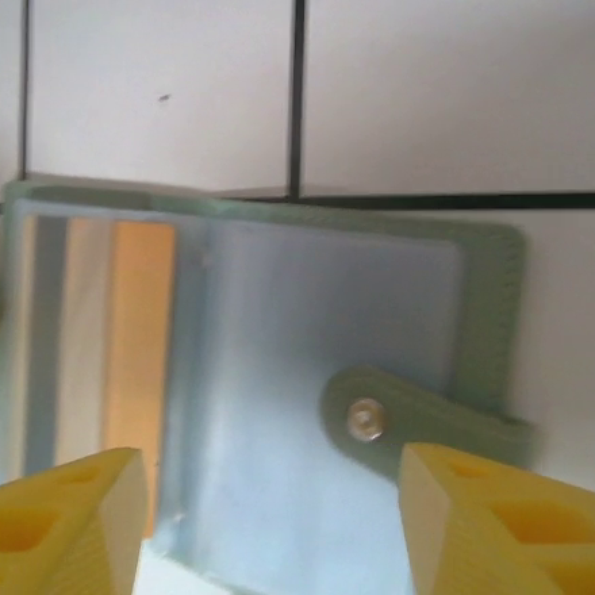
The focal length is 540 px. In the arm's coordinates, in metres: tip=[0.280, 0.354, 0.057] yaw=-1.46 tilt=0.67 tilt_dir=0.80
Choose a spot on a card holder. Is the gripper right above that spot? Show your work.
Card holder: pixel (234, 338)
Going straight down, the gripper lands at: (346, 422)
Error right in the picture ≈ -0.032 m
Error up in the picture ≈ 0.020 m
Picture right, in the arm's axes = (cos(yaw), sin(yaw)) = (cos(-1.46), sin(-1.46)) = (0.111, -0.994)
Picture up, in the arm's axes = (-sin(yaw), cos(yaw)) = (0.994, 0.111)
Move = error right × picture right + error up × picture up = -0.032 × (0.111, -0.994) + 0.020 × (0.994, 0.111) = (0.016, 0.034) m
Target = tip + move = (0.280, 0.354) + (0.016, 0.034) = (0.296, 0.388) m
Distance to move = √(0.016² + 0.034²) = 0.038 m
Lined up (within 0.02 m)? 0.038 ≥ 0.02, so no
